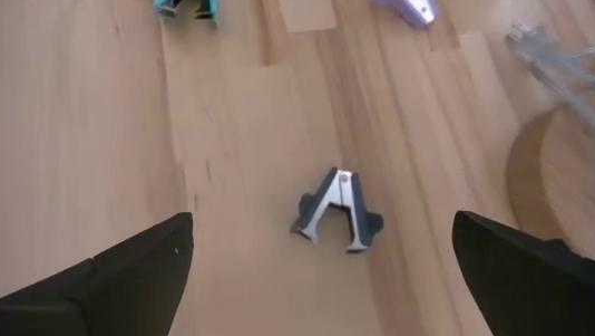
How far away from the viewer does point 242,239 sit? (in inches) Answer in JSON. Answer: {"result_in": 9.1}
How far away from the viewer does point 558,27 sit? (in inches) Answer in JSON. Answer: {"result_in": 12.1}
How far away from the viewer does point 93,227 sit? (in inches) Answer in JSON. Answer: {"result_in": 8.8}
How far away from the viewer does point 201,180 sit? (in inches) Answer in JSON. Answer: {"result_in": 9.4}
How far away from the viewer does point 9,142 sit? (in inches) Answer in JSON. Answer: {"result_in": 9.2}
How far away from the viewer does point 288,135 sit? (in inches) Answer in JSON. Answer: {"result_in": 10.0}
